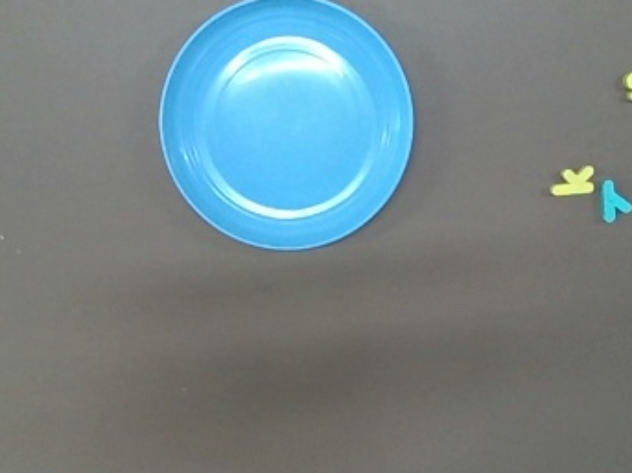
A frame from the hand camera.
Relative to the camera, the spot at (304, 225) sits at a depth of 58.0 centimetres.
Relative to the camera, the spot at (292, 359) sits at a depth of 61.7 centimetres.
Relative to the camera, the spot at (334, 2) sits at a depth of 56.1 centimetres.
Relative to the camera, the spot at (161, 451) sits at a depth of 63.4 centimetres.
